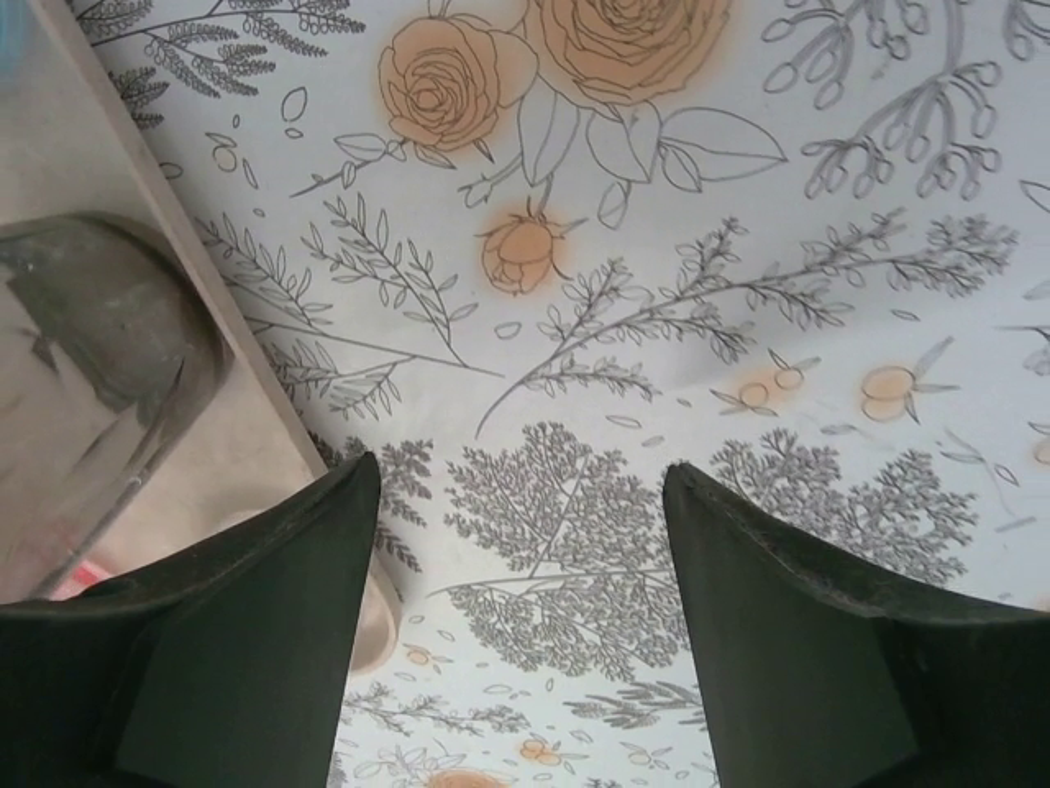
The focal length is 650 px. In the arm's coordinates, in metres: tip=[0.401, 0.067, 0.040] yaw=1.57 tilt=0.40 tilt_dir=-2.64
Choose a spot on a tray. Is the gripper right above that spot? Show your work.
Tray: pixel (279, 440)
Going straight down, the gripper lands at: (543, 411)
Error right in the image ≈ -0.080 m
Error up in the image ≈ -0.019 m
Image right, in the arm's axes = (cos(yaw), sin(yaw)) = (cos(1.57), sin(1.57)) = (0.001, 1.000)
Image up, in the arm's axes = (-sin(yaw), cos(yaw)) = (-1.000, 0.001)
Move = error right × image right + error up × image up = -0.080 × (0.001, 1.000) + (-0.019) × (-1.000, 0.001) = (0.019, -0.080) m
Goal = tip + move = (0.401, 0.067) + (0.019, -0.080) = (0.420, -0.013) m
Length of the move = √(0.019² + (-0.080)²) = 0.082 m
Lined up (within 0.02 m)? 0.082 ≥ 0.02, so no
